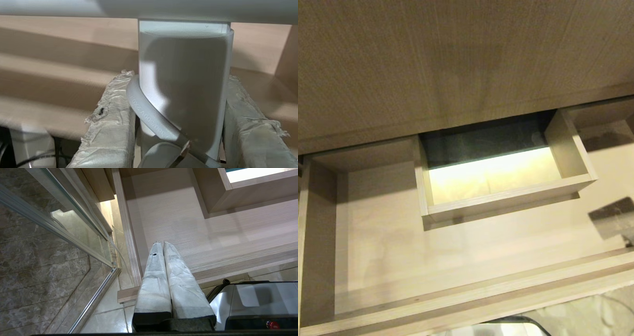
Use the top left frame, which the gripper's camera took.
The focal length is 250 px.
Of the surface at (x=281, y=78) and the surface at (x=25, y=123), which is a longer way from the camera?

the surface at (x=281, y=78)

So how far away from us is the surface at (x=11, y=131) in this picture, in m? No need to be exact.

~0.52 m

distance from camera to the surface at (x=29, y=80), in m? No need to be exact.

~0.31 m

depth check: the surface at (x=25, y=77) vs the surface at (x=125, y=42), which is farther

the surface at (x=125, y=42)

